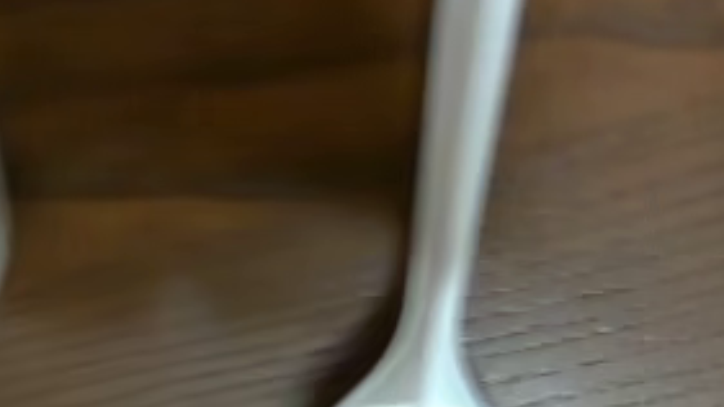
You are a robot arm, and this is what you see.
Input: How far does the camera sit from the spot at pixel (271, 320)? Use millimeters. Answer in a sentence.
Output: The distance between the lens and the spot at pixel (271, 320) is 137 mm.
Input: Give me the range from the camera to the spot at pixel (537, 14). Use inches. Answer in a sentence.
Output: Along the camera's viewing axis, the spot at pixel (537, 14) is 5.1 in out.
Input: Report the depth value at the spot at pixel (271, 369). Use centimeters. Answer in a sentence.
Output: The spot at pixel (271, 369) has a depth from the camera of 13.9 cm.
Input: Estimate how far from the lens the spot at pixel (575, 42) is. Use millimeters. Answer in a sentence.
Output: In this image, the depth of the spot at pixel (575, 42) is roughly 132 mm.
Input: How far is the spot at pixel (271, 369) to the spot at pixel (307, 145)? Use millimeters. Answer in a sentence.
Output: distance from the spot at pixel (271, 369) to the spot at pixel (307, 145) is roughly 38 mm
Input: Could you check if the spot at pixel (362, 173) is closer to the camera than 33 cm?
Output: yes
